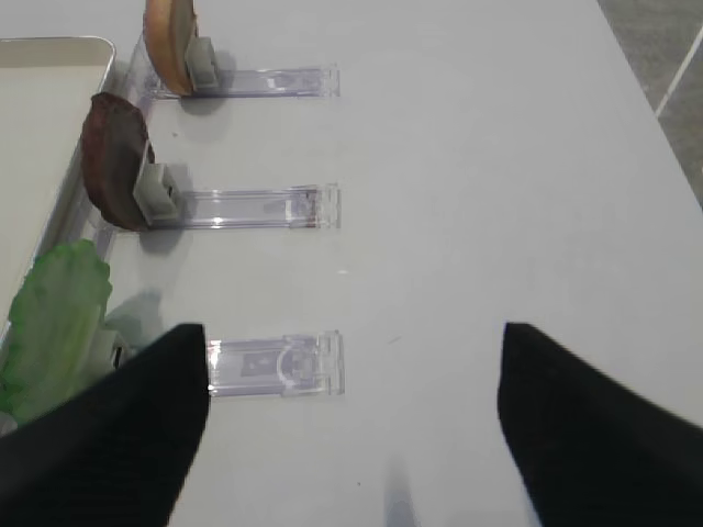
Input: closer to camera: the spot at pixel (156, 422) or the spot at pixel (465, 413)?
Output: The spot at pixel (156, 422) is closest.
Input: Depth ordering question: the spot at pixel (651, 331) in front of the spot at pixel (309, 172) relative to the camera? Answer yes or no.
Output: Yes
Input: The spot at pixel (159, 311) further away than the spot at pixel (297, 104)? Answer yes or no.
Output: No
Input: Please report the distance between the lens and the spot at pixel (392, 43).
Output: 52.6 cm or so.
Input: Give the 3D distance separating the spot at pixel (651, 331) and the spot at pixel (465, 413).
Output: Estimated: 13.6 cm.
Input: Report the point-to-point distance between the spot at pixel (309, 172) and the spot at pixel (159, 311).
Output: Around 15.5 cm, point to point.
